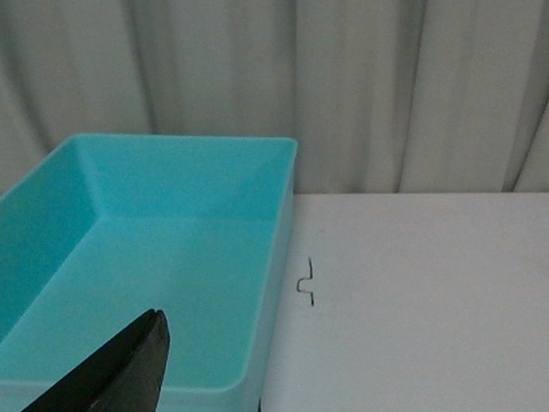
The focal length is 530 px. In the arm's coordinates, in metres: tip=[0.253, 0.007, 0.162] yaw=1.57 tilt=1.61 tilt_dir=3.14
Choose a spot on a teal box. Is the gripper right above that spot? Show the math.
Teal box: at (279, 227)
Going straight down, the gripper lands: below the picture
Gap right in the picture: about -0.038 m
Gap up in the picture: about 0.274 m
Picture right, in the arm's axes = (cos(yaw), sin(yaw)) = (cos(1.57), sin(1.57)) = (0.001, 1.000)
Picture up, in the arm's axes = (-sin(yaw), cos(yaw)) = (-1.000, 0.001)
Move = gap right * picture right + gap up * picture up = -0.038 * (0.001, 1.000) + 0.274 * (-1.000, 0.001) = (-0.274, -0.038) m
New position = tip + move = (0.253, 0.007) + (-0.274, -0.038) = (-0.021, -0.031) m
Length of the move = sqrt((-0.274)^2 + (-0.038)^2) = 0.277 m
Lined up (within 0.02 m)? 0.277 >= 0.02, so no
